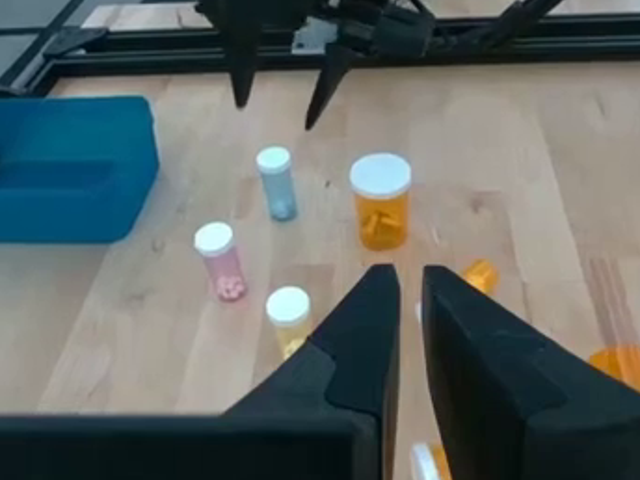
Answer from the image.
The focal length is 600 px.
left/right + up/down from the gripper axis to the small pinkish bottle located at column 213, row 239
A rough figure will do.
Left 11 cm, down 12 cm.
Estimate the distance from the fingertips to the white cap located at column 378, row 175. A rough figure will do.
34 cm.
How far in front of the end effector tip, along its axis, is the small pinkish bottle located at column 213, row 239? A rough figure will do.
28 cm.
